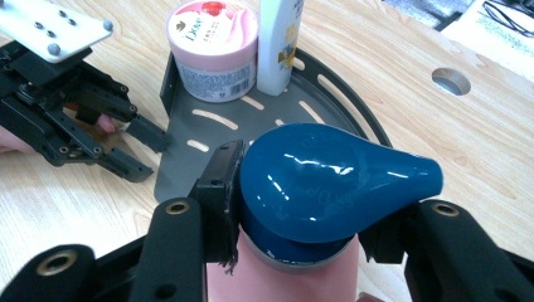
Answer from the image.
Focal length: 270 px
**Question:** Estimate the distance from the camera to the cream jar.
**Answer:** 25.9 centimeters.

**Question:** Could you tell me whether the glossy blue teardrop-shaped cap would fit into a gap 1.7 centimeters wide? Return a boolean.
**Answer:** False

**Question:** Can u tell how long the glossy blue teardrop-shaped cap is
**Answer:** 5.2 centimeters.

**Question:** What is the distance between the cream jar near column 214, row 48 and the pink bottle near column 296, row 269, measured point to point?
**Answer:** 22.8 centimeters.

